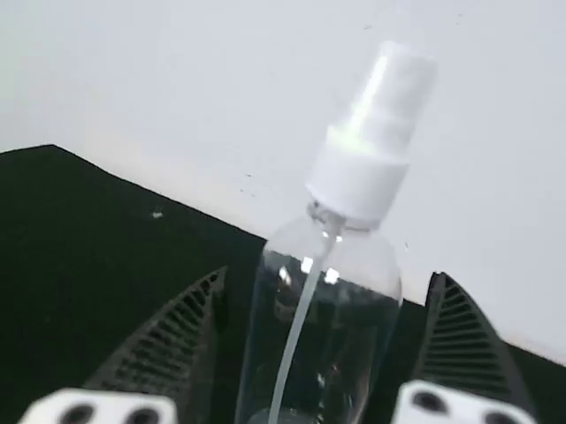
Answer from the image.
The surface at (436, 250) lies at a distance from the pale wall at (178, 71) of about 9.5 inches.
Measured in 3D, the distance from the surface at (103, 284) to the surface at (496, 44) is 10.0 inches.
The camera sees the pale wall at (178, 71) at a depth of 12.9 inches.
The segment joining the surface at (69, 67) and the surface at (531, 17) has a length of 15.2 inches.
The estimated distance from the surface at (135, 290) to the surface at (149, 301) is 0.5 inches.
